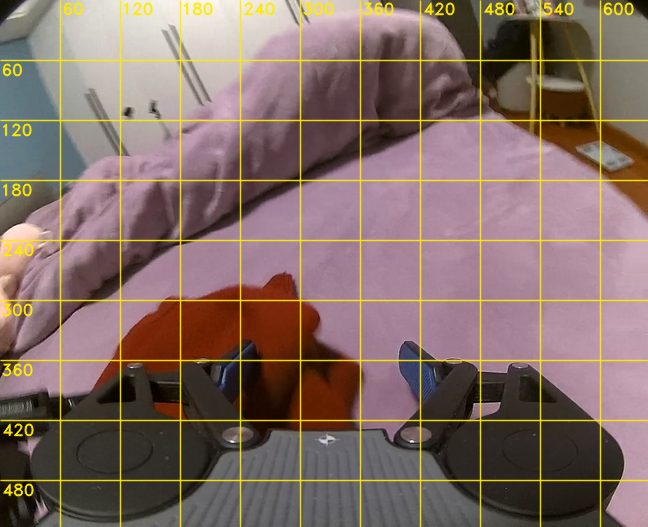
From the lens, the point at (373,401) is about 16.5 centimeters away.
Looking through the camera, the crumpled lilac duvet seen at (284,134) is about 39.8 centimeters away.
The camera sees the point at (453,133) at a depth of 37.7 centimeters.
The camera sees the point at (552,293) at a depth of 16.0 centimeters.
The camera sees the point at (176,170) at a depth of 43.0 centimeters.
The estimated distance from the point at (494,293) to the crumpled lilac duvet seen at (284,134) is 35.1 centimeters.
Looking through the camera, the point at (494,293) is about 18.2 centimeters away.
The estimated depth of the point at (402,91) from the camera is 38.4 centimeters.
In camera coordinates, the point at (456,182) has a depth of 29.0 centimeters.
